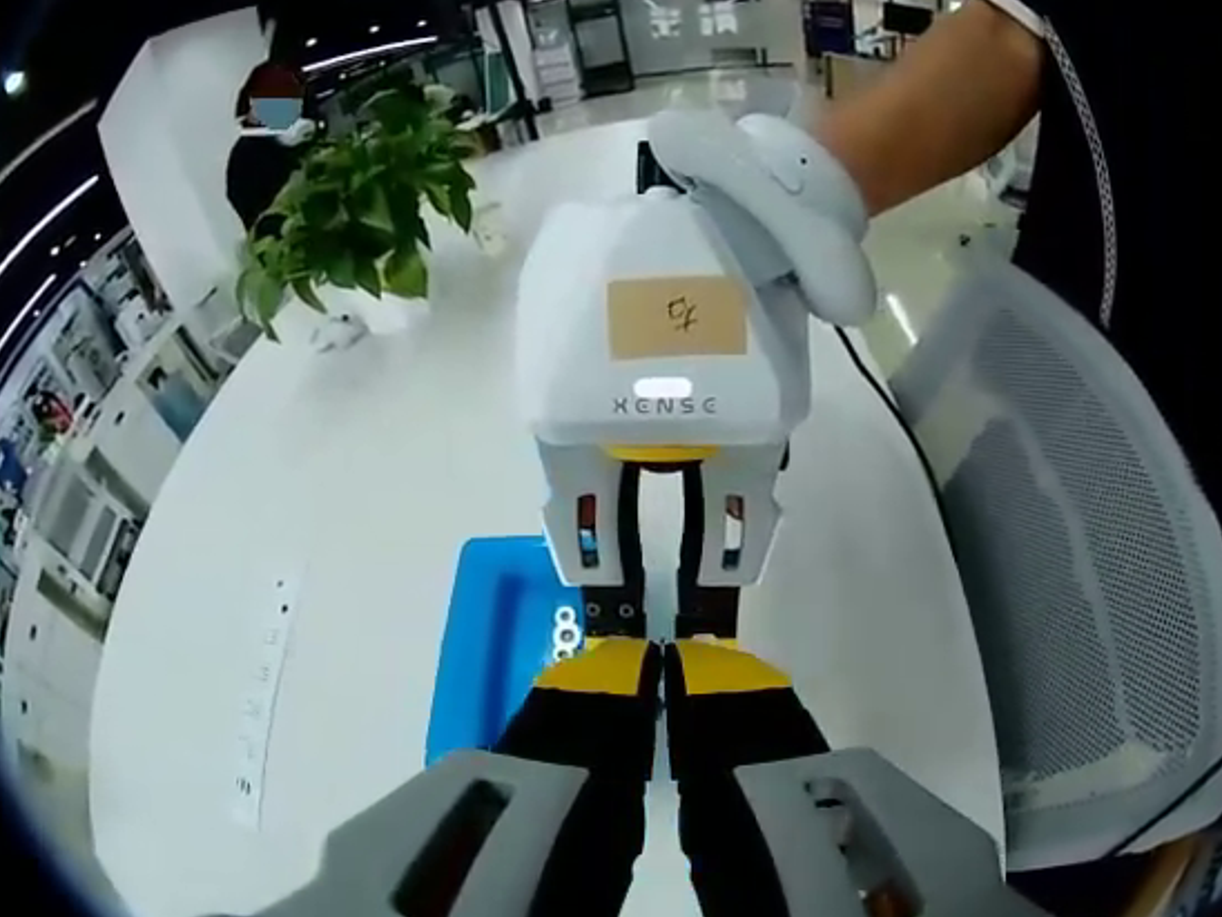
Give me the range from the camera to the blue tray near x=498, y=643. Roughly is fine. around 29 cm
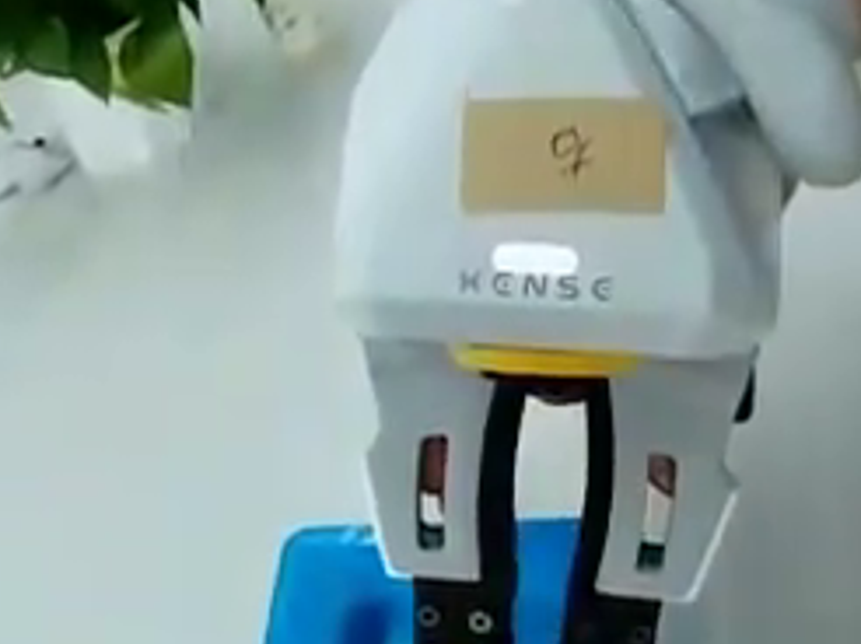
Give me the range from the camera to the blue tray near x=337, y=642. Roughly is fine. around 25 cm
